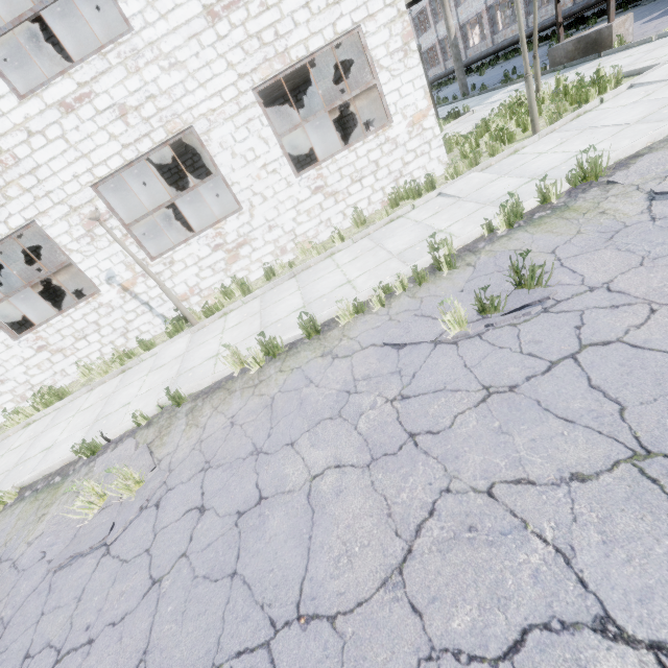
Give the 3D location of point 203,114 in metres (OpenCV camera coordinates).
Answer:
(-3.07, -5.15, 7.83)

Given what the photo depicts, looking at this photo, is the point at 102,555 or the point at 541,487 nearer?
the point at 541,487

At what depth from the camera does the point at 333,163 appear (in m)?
8.82

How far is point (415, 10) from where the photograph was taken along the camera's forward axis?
38.2 m

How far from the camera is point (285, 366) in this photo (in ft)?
16.7

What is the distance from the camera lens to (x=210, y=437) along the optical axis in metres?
4.53

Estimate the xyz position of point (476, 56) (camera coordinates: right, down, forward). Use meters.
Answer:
(12.89, -25.07, 30.22)

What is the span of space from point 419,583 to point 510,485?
0.91 metres

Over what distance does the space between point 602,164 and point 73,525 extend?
9.38 m

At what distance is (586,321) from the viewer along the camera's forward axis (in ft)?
10.4

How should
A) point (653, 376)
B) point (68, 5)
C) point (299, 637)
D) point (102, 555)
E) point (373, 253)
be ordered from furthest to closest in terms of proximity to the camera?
point (68, 5), point (373, 253), point (102, 555), point (653, 376), point (299, 637)

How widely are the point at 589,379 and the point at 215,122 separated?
8.97 m

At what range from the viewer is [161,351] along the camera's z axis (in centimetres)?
835

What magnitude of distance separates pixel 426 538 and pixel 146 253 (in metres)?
9.43

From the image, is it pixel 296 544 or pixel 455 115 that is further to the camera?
pixel 455 115

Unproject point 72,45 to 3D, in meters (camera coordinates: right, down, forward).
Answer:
(-10.57, -11.66, 13.50)

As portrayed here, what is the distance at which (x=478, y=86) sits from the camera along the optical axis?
22.1 metres

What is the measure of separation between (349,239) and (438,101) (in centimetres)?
2111

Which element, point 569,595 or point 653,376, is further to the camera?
point 653,376

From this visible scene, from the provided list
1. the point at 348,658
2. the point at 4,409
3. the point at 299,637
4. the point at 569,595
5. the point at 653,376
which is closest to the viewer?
the point at 569,595

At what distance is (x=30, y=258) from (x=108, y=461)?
17126mm

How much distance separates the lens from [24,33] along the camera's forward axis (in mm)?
13102

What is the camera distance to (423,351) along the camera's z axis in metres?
3.92
